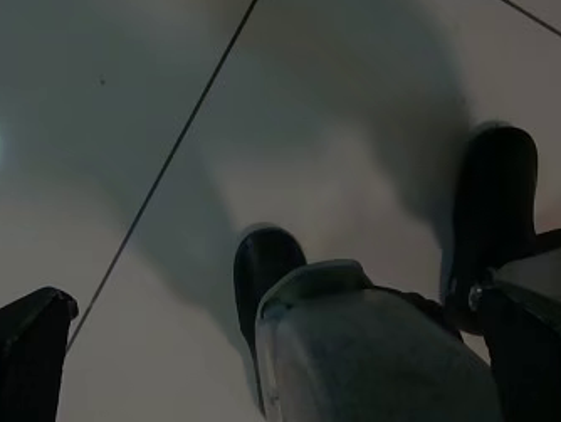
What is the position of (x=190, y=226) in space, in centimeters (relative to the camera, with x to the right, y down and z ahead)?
(-8.4, 1.5, 63.3)

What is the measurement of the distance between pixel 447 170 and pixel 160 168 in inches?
10.79

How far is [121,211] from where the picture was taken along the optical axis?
24.43 inches

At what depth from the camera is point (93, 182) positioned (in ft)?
2.01

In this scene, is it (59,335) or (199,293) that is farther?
(199,293)

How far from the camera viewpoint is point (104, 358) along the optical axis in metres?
0.64

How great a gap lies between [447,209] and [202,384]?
292 millimetres

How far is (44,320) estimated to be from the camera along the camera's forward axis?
0.314 feet

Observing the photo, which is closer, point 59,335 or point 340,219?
point 59,335

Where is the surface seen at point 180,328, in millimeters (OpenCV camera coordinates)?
(-95, 113, 644)

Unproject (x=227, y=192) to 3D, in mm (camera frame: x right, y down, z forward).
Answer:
(-49, -17, 635)

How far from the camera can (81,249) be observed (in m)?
0.62

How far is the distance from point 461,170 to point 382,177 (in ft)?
0.25

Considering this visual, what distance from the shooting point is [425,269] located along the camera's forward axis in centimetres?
68.0

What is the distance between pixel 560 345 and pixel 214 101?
0.55 m

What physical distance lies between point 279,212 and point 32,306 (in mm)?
551

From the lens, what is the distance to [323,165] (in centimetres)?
64.8

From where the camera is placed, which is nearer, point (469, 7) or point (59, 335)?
point (59, 335)

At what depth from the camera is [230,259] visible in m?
0.64

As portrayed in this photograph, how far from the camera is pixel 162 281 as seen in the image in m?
0.64
